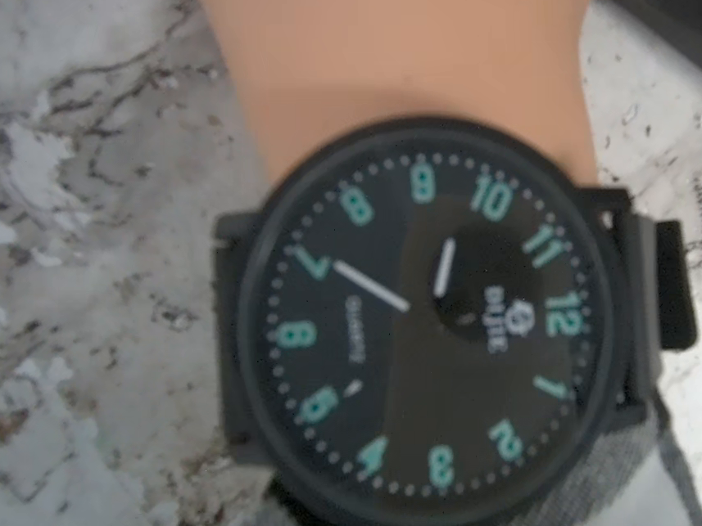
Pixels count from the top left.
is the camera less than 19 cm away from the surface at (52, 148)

yes

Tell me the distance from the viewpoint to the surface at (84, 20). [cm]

The surface at (84, 20) sits 11 cm from the camera.

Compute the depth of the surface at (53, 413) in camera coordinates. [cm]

Looking through the camera, the surface at (53, 413) is about 11 cm away.

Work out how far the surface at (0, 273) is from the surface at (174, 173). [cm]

distance from the surface at (0, 273) to the surface at (174, 173) is roughly 3 cm

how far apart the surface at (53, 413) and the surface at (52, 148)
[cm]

The surface at (53, 413) and the surface at (52, 148) sit about 4 cm from each other.

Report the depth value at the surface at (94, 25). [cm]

The depth at the surface at (94, 25) is 11 cm.

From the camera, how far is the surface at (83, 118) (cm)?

By my estimate, the surface at (83, 118) is 11 cm from the camera.

